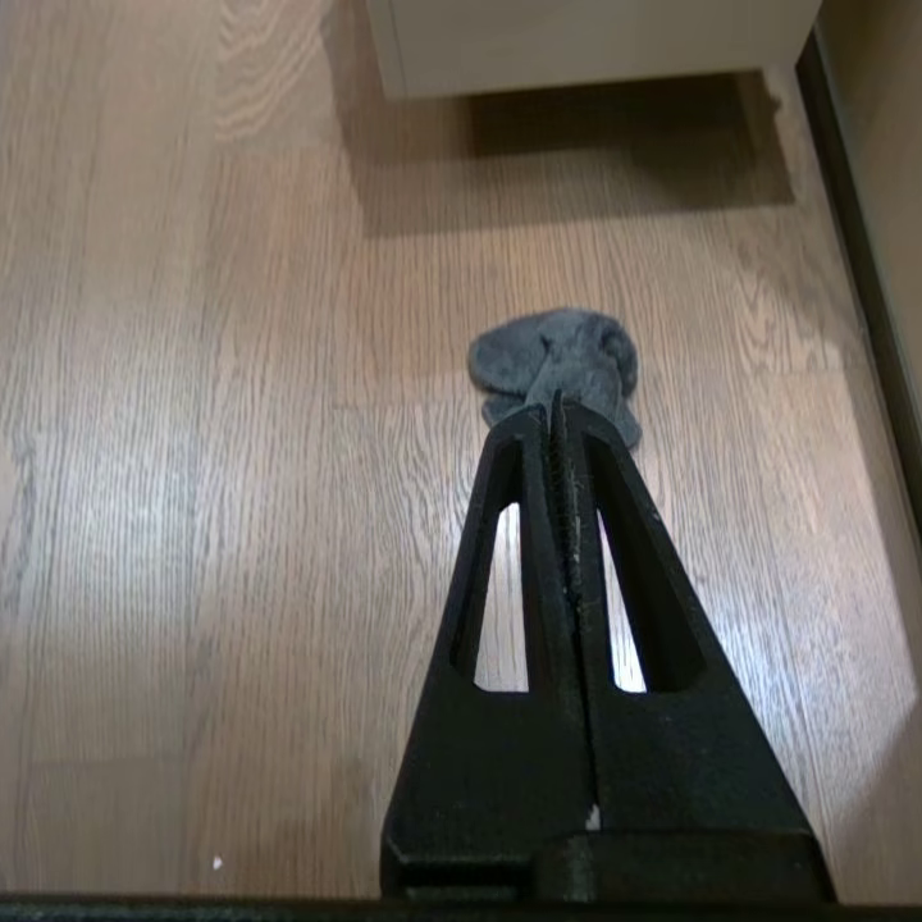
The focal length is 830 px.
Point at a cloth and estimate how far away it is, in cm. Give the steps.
Pixel: (551, 359)
Endpoints: (469, 359), (636, 382)
Apparent span = sqrt((636 - 469)**2 + (382 - 359)**2) = 169 px
Real span ~ 15.1 cm
Distance = focal length * real span / apparent span = 830 * 15.1 / 169 = 74.2 cm
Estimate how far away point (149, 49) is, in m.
0.915
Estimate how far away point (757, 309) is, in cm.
77.5
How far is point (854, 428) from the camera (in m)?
0.734
